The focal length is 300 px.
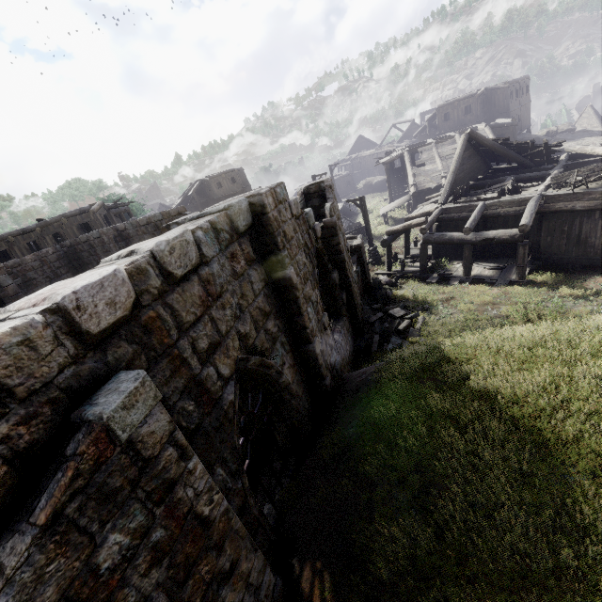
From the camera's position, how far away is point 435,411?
14.6 feet

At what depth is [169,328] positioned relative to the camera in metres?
3.07

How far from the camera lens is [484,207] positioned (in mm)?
15406

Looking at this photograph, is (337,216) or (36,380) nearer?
(36,380)

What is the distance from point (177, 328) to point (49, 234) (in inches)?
1137

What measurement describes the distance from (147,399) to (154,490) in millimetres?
686

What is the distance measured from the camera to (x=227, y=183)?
45438 millimetres

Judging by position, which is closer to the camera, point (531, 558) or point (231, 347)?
point (531, 558)

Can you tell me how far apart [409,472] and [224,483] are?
2.29 m

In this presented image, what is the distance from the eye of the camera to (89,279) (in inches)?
90.7

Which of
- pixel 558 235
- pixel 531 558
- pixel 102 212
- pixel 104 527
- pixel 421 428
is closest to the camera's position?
pixel 104 527

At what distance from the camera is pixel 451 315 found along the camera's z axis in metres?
11.9

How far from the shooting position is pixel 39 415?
76.7 inches

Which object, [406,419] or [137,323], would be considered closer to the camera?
[137,323]

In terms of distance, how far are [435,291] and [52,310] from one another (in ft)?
51.6

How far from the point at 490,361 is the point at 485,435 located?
1.49m

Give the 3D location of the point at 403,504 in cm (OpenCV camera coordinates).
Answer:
(123, 246, 363)

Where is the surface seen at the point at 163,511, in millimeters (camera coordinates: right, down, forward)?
(-1064, 1623, 2324)

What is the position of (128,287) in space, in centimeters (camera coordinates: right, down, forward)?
(-148, -12, 258)

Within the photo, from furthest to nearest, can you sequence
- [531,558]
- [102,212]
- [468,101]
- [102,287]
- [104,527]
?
[468,101], [102,212], [531,558], [102,287], [104,527]

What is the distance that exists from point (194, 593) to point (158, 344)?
2095mm

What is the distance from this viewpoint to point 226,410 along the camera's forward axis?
373cm

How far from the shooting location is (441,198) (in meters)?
17.5
